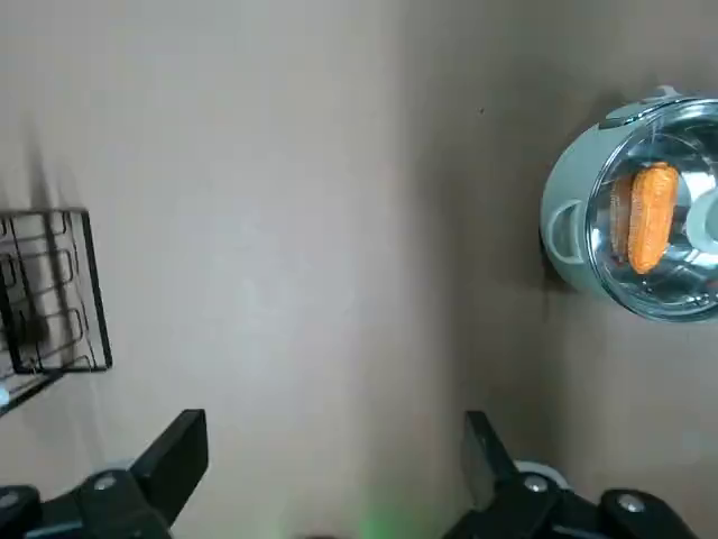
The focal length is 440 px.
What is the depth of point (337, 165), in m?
0.574
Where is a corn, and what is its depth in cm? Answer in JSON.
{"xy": [654, 191], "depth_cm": 50.5}
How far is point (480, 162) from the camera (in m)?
0.578
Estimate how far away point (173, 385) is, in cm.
62.6
